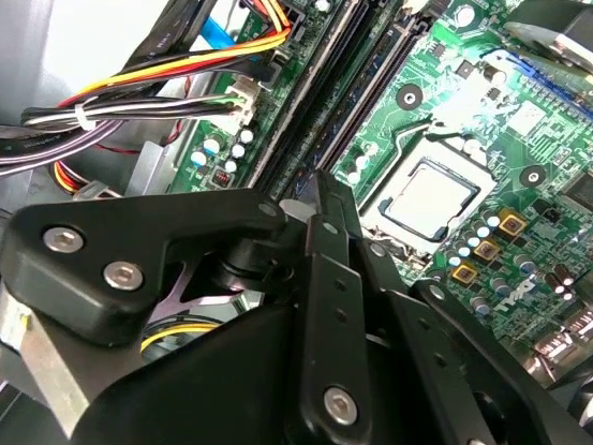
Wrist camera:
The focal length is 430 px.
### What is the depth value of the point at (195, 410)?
5.9 centimeters.

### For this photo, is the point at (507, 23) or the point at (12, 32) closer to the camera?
The point at (507, 23).

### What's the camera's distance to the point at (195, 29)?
14.5 centimeters.

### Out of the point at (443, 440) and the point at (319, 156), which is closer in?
The point at (443, 440).

